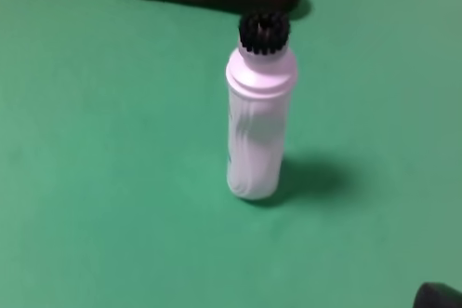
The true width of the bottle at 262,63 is 3 centimetres.
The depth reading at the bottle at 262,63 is 30 centimetres.
